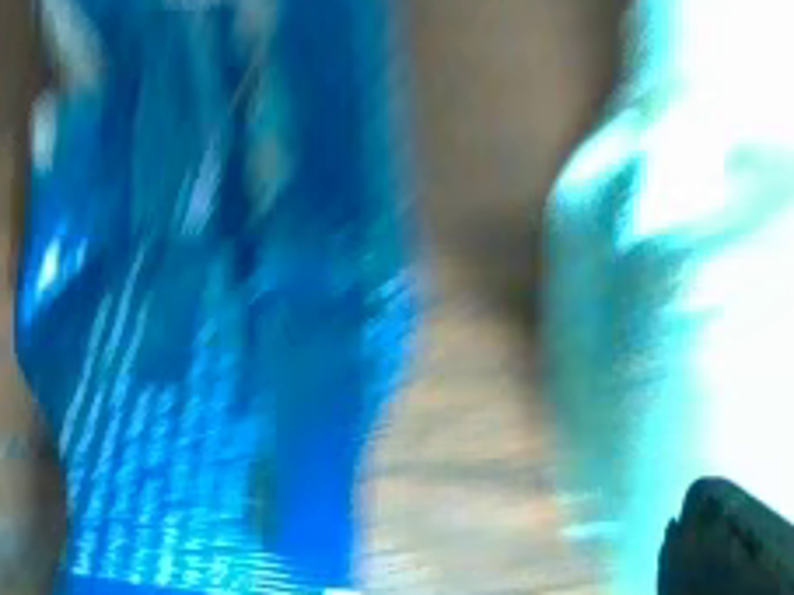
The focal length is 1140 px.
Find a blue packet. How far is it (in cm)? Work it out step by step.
Position in the image: (218, 299)
Edge pixels: (31, 168), (402, 176)
Apparent size = √((402 - 31)² + (176 - 168)²) = 371 px
Physical size ≈ 5.1 cm
Distance from the camera = focal length × physical size / apparent size = 1140 × 5.1 / 371 = 15.7 cm
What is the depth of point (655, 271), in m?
0.163
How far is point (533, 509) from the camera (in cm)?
18.3
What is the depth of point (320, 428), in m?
0.146
